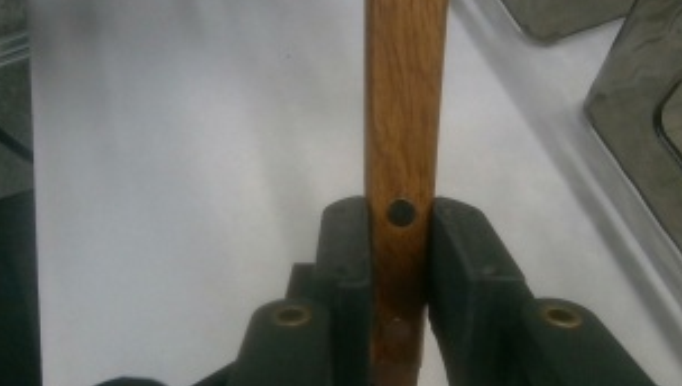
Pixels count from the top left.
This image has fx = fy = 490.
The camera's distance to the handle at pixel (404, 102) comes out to 8.1 cm.
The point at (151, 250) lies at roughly 20.5 cm from the camera.
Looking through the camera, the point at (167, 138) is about 23.1 cm away.
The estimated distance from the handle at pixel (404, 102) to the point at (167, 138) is 17.6 cm.
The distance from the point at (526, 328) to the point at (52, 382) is 18.6 cm.
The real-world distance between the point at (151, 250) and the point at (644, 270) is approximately 19.5 cm.
